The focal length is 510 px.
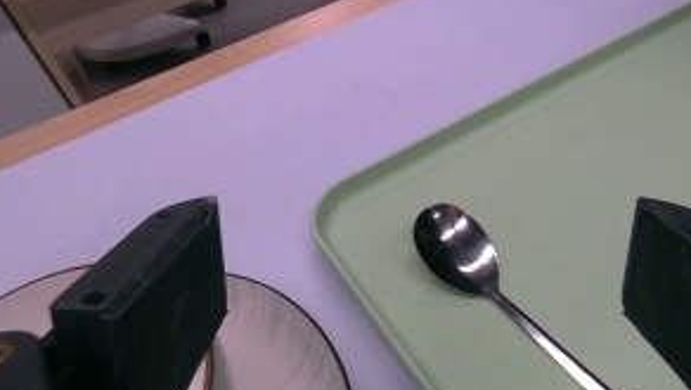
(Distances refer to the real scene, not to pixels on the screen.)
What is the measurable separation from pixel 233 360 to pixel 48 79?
126.0 cm

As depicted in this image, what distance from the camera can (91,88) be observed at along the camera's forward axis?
168.8cm

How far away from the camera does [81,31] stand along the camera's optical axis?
124.3cm

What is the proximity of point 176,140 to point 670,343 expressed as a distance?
0.345 meters

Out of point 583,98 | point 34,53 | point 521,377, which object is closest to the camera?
point 521,377

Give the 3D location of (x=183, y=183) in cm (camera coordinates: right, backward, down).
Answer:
(-10.4, -33.5, -0.8)

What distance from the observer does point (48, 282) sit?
19.2 centimetres

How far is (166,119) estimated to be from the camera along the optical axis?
39.4cm

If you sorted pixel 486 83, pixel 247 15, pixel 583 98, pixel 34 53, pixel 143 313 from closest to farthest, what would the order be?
pixel 143 313, pixel 583 98, pixel 486 83, pixel 34 53, pixel 247 15

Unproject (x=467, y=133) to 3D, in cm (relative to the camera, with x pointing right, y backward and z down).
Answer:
(7.5, -31.2, -3.8)

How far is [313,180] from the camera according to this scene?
0.313 meters

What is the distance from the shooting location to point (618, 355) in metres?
0.200

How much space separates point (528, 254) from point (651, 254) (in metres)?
0.163

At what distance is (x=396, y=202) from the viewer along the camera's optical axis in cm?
28.5

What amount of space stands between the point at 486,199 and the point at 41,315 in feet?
0.686

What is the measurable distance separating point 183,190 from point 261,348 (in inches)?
5.86

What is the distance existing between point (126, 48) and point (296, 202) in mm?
1592

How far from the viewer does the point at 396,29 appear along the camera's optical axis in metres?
0.436

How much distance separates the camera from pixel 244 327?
0.731ft

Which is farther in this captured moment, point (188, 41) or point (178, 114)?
point (188, 41)

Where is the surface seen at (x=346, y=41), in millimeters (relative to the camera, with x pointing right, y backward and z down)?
(2, -436, -131)

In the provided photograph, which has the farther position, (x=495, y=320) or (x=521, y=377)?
(x=495, y=320)

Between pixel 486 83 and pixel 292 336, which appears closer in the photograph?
pixel 292 336
